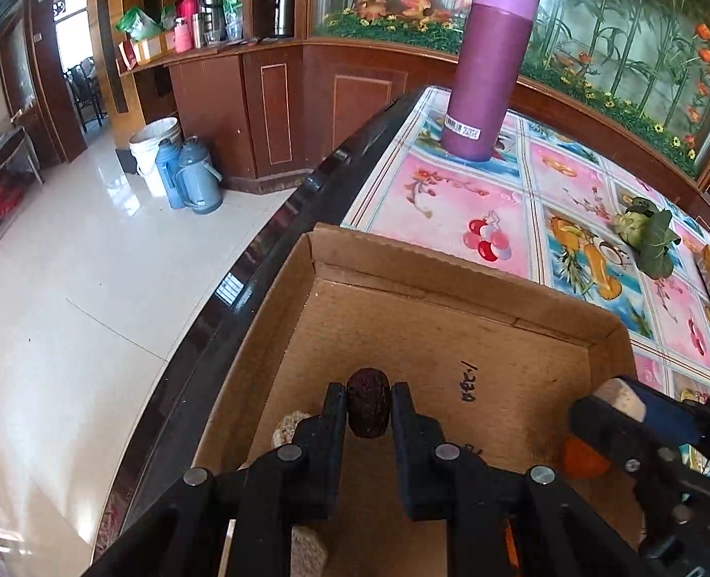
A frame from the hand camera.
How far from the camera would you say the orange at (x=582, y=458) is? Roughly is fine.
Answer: 10 cm.
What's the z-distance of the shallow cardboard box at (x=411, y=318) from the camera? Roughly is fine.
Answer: 17 cm.
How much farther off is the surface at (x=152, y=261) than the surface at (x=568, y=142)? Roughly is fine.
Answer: 81 cm.
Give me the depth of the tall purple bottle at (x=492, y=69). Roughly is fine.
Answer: 22 cm.
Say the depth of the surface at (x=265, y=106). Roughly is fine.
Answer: 110 cm.
